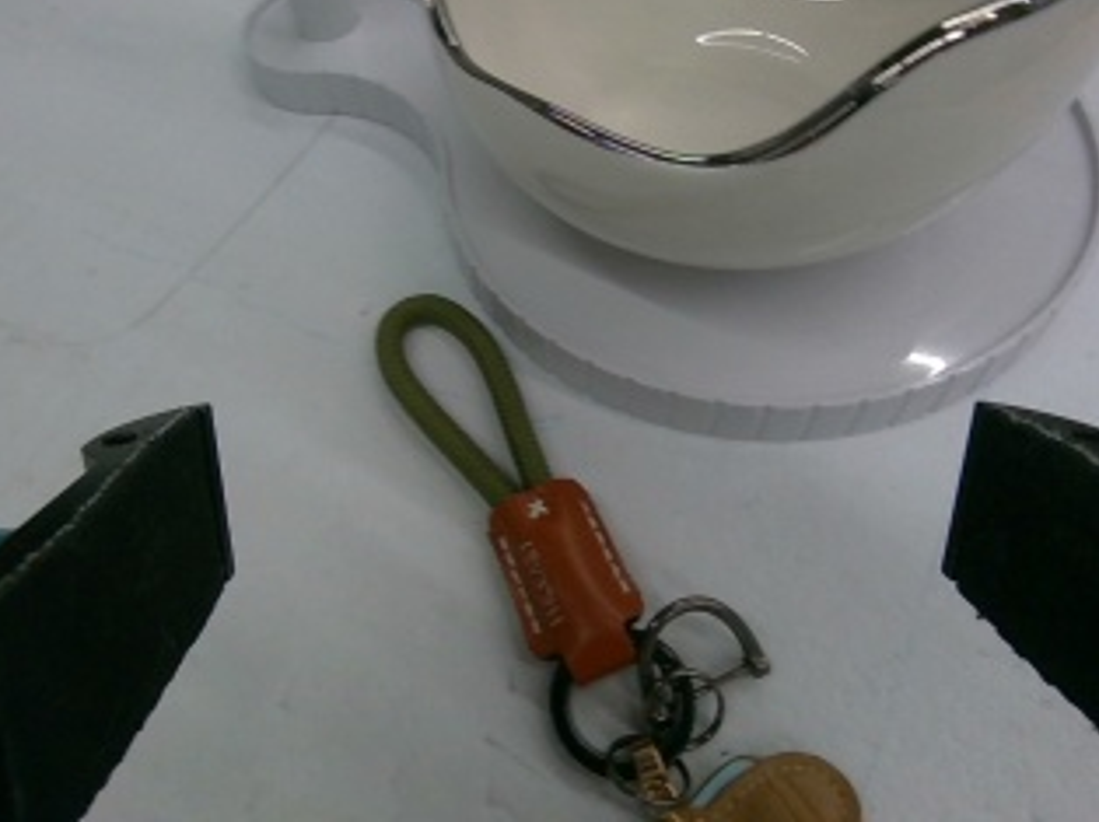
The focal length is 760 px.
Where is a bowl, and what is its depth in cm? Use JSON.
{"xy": [747, 124], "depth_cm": 19.7}
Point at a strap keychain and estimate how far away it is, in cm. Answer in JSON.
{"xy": [572, 589], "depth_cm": 15.0}
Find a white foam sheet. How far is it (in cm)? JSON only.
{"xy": [85, 246], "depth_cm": 23.0}
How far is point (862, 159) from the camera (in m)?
0.12
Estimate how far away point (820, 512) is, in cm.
16.5
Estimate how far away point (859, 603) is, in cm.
15.5
